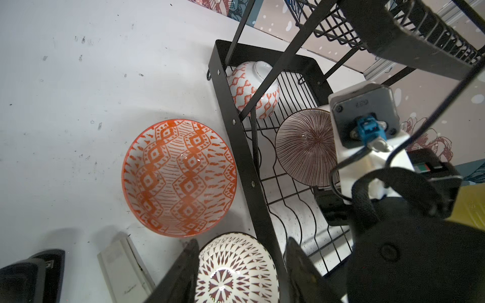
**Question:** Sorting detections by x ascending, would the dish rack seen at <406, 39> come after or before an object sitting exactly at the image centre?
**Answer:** After.

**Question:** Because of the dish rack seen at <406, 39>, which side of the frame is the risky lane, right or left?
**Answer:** Right.

